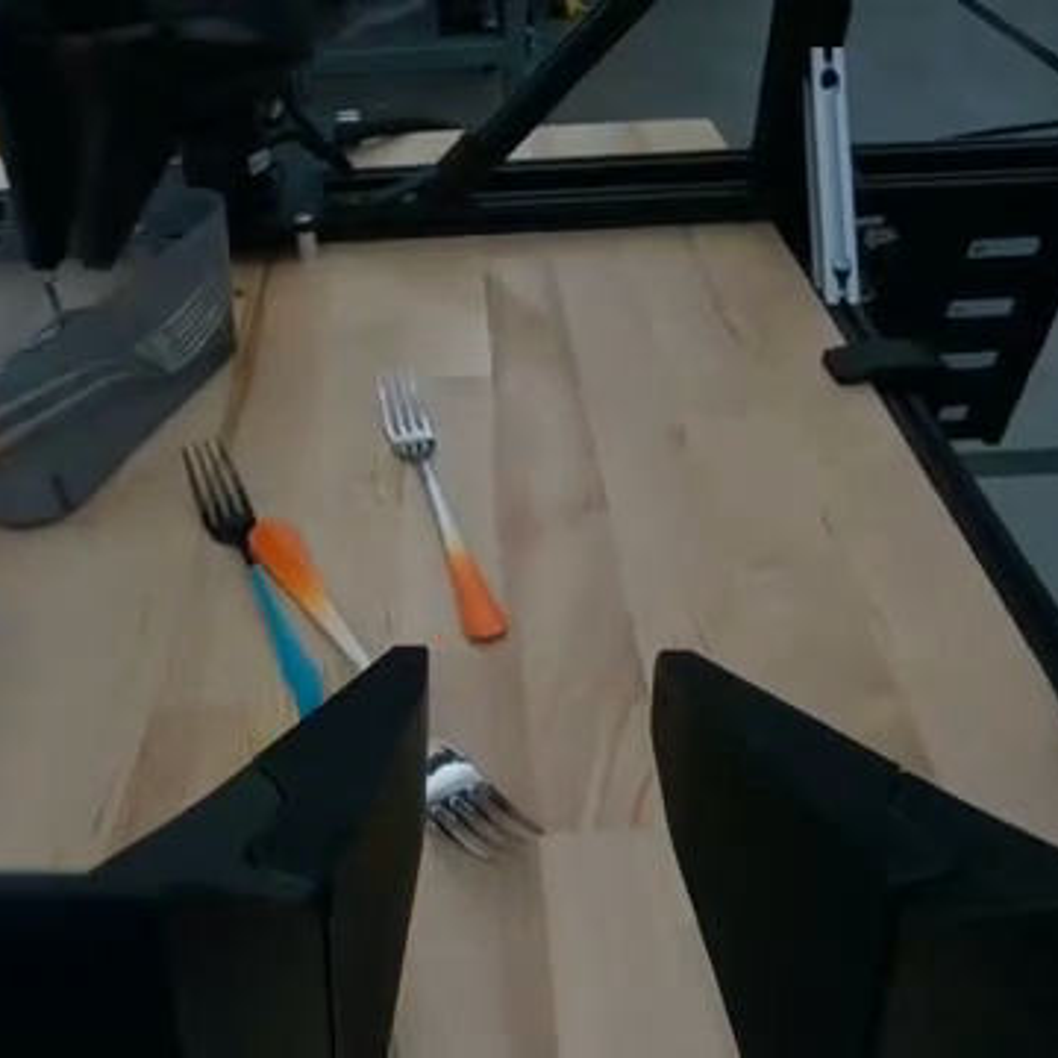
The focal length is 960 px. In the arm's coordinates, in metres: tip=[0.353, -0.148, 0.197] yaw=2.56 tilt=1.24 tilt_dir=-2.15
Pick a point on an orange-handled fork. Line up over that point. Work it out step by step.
Orange-handled fork: at (442, 536)
Where the gripper would land: below the image
Offset right in the image ≈ -0.025 m
Offset up in the image ≈ 0.255 m
Image right, in the arm's axes = (cos(yaw), sin(yaw)) = (cos(2.56), sin(2.56)) = (-0.836, 0.549)
Image up, in the arm's axes = (-sin(yaw), cos(yaw)) = (-0.549, -0.836)
Move = offset right · image right + offset up · image up = -0.025 · (-0.836, 0.549) + 0.255 · (-0.549, -0.836) = (-0.119, -0.227) m
Goal = tip + move = (0.353, -0.148) + (-0.119, -0.227) = (0.234, -0.375) m
Length of the move = √((-0.119)² + (-0.227)²) = 0.256 m
Lined up before the move (within 0.02 m)? 0.256 ≥ 0.02, so no
